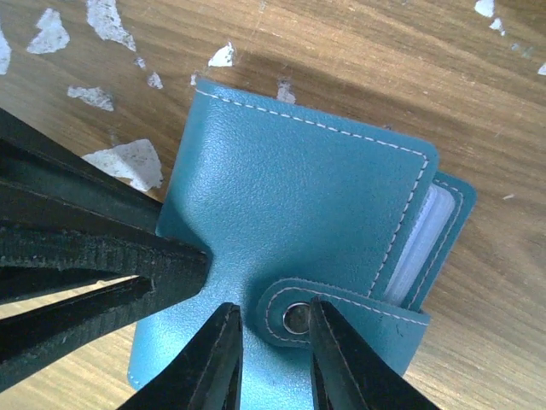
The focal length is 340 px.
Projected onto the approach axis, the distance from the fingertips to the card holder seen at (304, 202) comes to 8 mm.
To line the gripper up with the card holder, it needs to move 7 mm to the right.
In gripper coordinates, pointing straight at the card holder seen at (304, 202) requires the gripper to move up.
